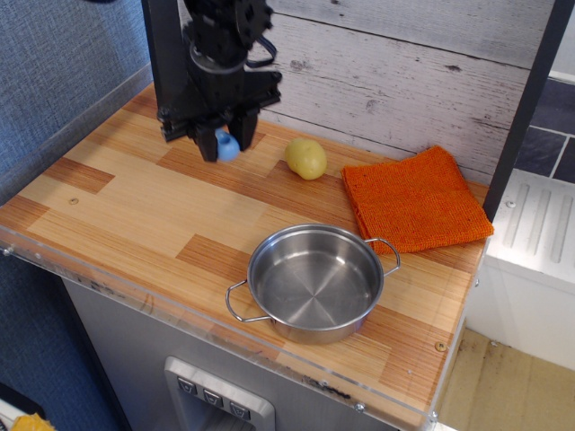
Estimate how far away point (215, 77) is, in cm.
37.9
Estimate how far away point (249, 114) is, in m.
0.429
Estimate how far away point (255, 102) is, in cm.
43.1
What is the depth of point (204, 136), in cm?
42.2
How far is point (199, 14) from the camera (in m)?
0.342
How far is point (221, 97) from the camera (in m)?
0.400
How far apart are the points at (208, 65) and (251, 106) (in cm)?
6.8
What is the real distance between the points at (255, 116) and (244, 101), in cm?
1.4
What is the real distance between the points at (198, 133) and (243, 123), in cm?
4.1
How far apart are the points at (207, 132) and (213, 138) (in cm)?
1.1
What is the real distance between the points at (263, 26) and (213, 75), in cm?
4.8
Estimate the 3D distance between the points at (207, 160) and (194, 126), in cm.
4.4
